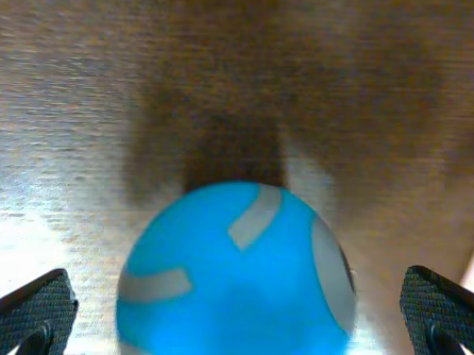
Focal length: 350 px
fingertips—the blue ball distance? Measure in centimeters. 3.3
